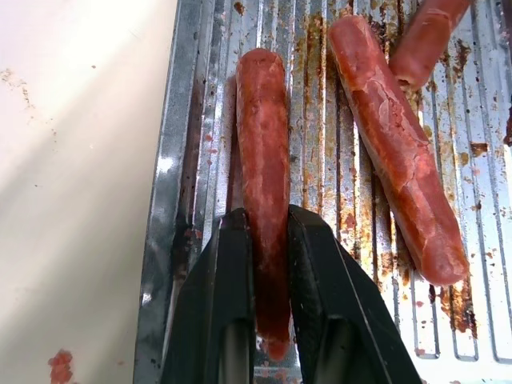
1. Is a small rightward camera yaw a good way to centre the tray at (456, 328)?
Options: no | yes
yes
2. To set a sponge in the same half of the image as the sausage, should the robot put it in the left or right half?
Options: right | left
right
3. If the sausage were dragged vertically to the bottom of the photo, would the bottom-left quarter contain it?
Options: yes | no
no
